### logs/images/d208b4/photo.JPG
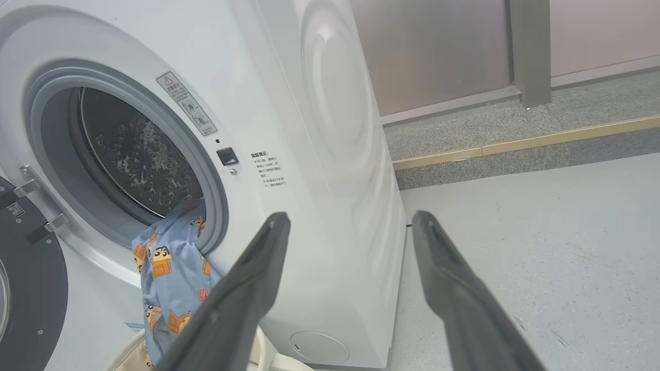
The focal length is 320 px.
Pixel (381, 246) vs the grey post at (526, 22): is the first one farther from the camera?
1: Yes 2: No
2
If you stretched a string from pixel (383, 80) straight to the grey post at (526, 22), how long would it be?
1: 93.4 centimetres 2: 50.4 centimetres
2
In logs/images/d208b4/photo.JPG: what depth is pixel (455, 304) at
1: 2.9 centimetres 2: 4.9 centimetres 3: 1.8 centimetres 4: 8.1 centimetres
4
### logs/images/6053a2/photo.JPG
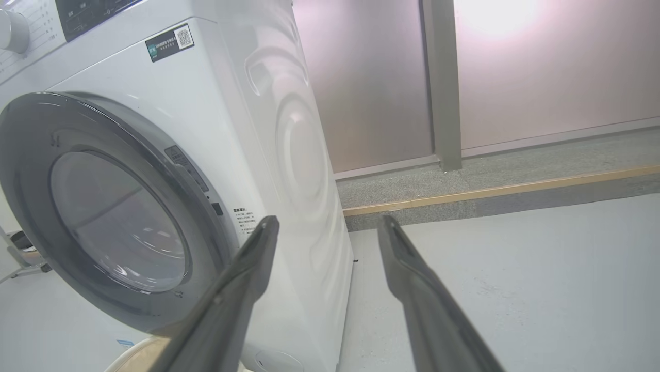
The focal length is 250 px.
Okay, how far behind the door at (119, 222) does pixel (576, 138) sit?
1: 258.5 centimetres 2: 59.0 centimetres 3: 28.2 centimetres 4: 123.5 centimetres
2
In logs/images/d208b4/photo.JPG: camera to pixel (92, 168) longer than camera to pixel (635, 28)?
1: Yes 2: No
2
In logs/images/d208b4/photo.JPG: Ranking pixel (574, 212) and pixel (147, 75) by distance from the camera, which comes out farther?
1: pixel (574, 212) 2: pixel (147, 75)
1
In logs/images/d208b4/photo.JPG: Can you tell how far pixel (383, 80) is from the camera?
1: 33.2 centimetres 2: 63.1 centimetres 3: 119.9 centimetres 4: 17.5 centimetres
3
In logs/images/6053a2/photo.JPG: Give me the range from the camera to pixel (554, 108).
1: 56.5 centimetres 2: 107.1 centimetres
2
